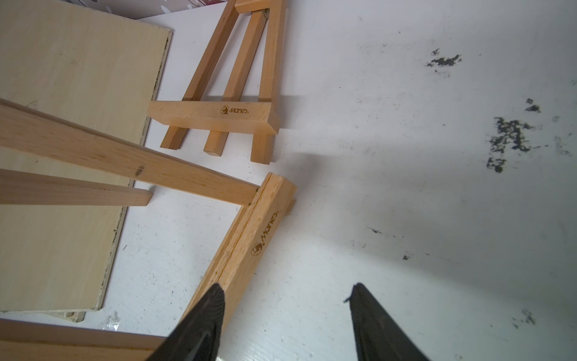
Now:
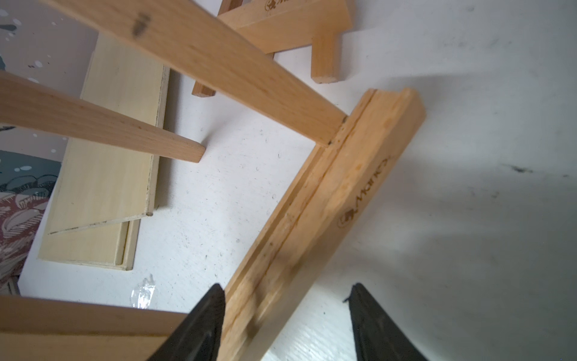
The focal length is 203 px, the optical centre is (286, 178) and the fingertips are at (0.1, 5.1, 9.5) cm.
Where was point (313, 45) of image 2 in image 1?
[253, 139]
